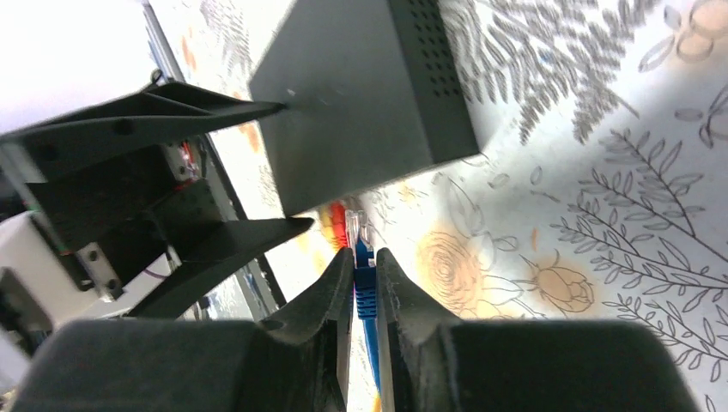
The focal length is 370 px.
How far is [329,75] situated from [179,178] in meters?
0.138

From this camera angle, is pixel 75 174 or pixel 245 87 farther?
pixel 245 87

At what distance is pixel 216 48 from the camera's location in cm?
38.4

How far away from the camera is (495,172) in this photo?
0.139 metres

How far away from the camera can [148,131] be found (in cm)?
18.5

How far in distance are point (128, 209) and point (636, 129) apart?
0.772ft

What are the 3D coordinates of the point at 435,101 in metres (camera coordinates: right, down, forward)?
(0.024, -0.039, 0.132)

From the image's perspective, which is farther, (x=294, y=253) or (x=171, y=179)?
(x=294, y=253)

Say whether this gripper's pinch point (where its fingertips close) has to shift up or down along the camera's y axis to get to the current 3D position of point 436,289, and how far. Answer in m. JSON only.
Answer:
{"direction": "down", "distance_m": 0.021}

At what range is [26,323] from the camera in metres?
0.170

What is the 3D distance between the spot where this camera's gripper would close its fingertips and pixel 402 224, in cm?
4.9

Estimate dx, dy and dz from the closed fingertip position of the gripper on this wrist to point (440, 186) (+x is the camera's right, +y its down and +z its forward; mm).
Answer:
(33, -29, 14)

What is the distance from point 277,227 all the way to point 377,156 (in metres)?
0.125

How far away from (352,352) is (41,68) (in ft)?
2.730

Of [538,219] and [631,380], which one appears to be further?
[538,219]

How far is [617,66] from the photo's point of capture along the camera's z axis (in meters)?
0.098

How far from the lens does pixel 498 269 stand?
5.84 inches

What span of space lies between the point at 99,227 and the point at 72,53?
74.3 centimetres

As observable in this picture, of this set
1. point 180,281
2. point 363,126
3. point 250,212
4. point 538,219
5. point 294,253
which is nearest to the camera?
point 538,219

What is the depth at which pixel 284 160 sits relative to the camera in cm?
23.6

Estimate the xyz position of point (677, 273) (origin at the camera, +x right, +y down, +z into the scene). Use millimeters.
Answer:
(83, 17, 98)

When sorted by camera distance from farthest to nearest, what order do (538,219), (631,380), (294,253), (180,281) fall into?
(294,253) → (180,281) → (538,219) → (631,380)

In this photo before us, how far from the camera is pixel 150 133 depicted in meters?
0.186

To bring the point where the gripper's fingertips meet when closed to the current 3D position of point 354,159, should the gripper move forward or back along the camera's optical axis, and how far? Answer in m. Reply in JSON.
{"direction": "forward", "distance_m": 0.020}

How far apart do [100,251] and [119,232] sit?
0.019 metres

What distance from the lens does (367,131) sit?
0.511 ft

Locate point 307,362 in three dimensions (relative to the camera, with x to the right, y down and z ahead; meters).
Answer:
(-0.007, 0.019, 0.046)
